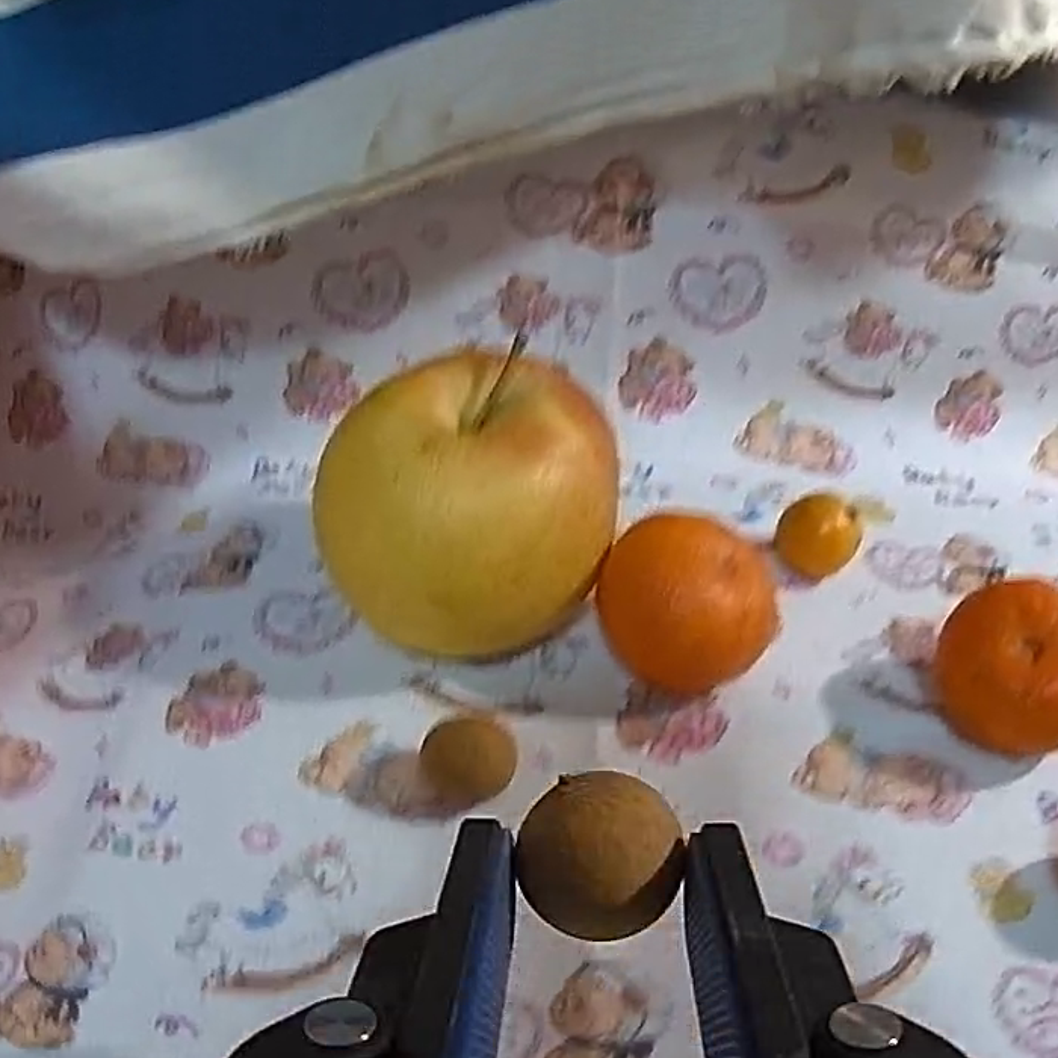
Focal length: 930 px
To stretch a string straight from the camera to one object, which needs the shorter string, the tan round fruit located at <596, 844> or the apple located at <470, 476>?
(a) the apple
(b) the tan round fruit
b
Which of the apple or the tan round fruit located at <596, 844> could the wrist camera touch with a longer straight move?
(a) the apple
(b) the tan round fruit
a
